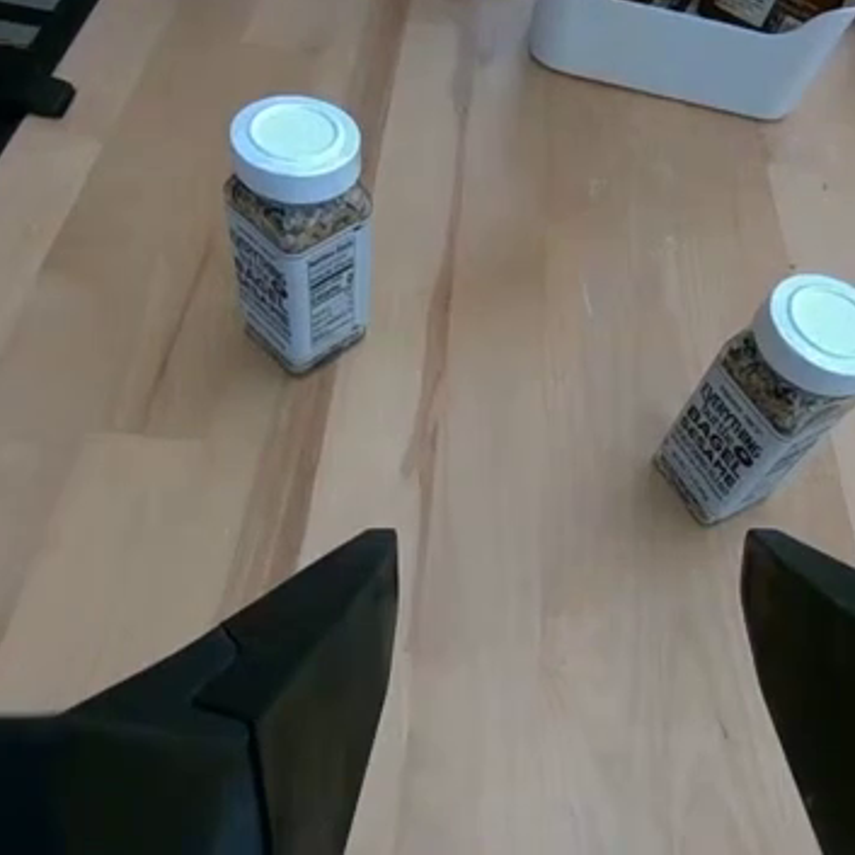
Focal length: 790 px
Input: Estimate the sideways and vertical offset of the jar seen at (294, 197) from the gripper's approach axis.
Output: Move 0.079 metres to the left and 0.034 metres up.
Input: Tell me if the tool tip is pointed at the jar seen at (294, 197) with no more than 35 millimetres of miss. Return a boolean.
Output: False
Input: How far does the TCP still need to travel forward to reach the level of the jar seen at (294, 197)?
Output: It's 0.181 metres.
